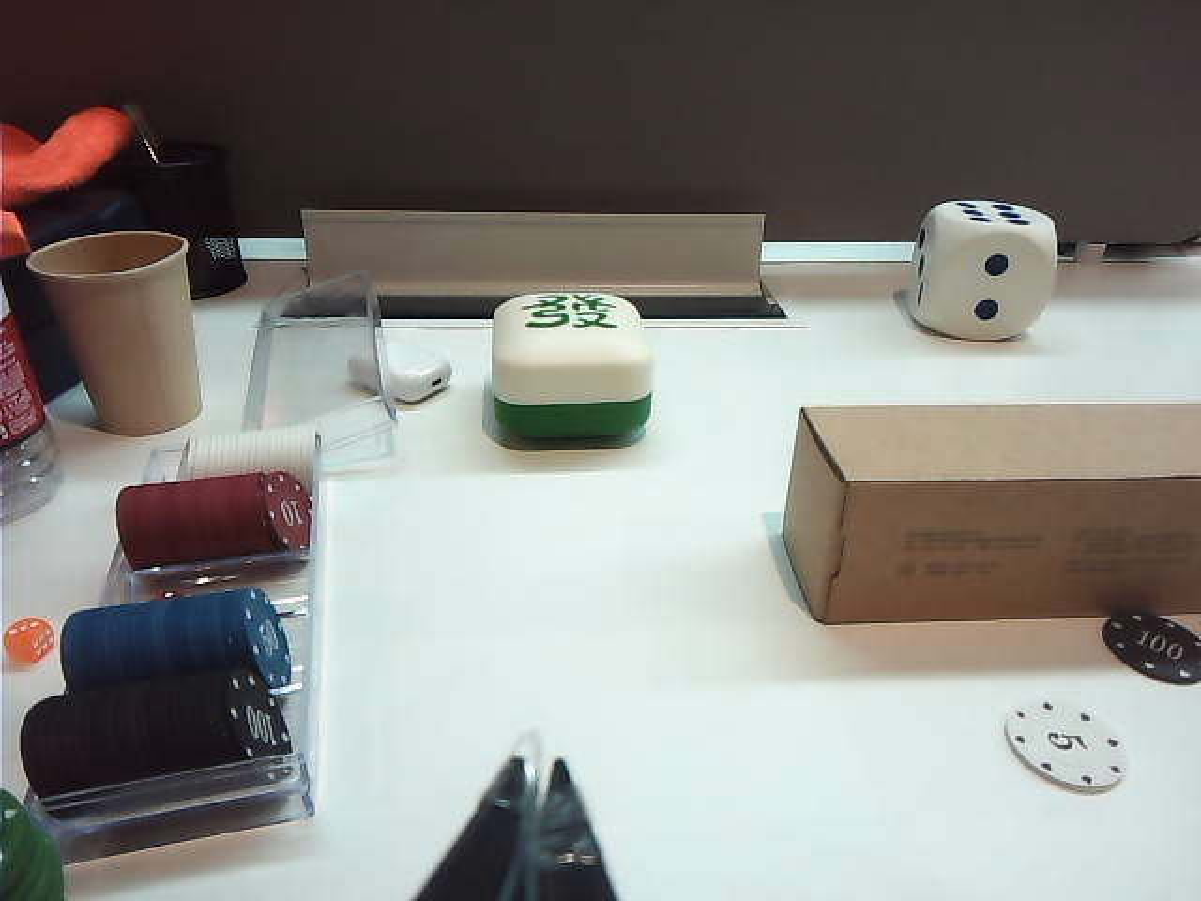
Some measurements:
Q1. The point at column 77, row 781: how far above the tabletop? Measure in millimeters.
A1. 29 millimeters

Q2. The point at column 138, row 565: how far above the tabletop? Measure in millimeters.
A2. 20 millimeters

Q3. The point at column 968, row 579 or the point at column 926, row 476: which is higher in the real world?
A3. The point at column 926, row 476

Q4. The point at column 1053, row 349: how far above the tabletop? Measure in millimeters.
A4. 0 millimeters

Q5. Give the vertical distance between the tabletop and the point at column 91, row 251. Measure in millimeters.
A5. 88 millimeters

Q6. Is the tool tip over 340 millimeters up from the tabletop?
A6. Nope

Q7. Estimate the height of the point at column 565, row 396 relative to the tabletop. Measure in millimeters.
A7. 34 millimeters

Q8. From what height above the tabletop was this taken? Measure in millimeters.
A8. 231 millimeters

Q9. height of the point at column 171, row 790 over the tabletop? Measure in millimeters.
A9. 22 millimeters

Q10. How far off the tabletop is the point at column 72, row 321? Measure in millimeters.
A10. 67 millimeters

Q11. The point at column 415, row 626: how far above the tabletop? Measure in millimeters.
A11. 0 millimeters

